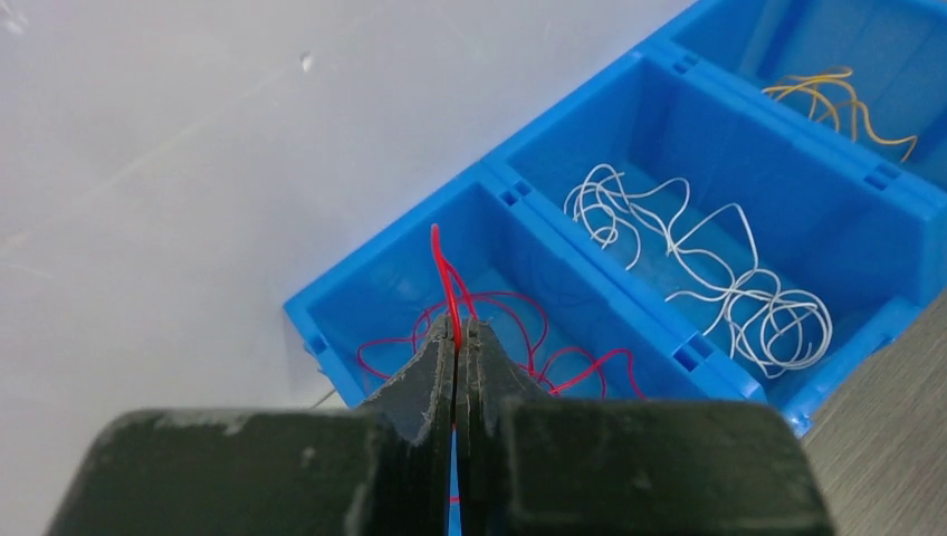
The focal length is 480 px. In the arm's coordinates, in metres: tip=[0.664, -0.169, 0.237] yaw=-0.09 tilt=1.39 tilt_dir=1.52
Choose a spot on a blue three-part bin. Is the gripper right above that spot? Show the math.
Blue three-part bin: pixel (672, 116)
Spot straight below the gripper: (500, 409)
Error right in the image ≈ 0.128 m
Error up in the image ≈ 0.210 m
Image right, in the arm's axes = (cos(yaw), sin(yaw)) = (cos(-0.09), sin(-0.09)) = (0.996, -0.090)
Image up, in the arm's axes = (-sin(yaw), cos(yaw)) = (0.090, 0.996)
Move = error right × image right + error up × image up = 0.128 × (0.996, -0.090) + 0.210 × (0.090, 0.996) = (0.146, 0.198) m
New position = tip + move = (0.664, -0.169) + (0.146, 0.198) = (0.810, 0.029) m
Length of the move = √(0.146² + 0.198²) = 0.246 m
Lined up (within 0.02 m)? 0.246 ≥ 0.02, so no
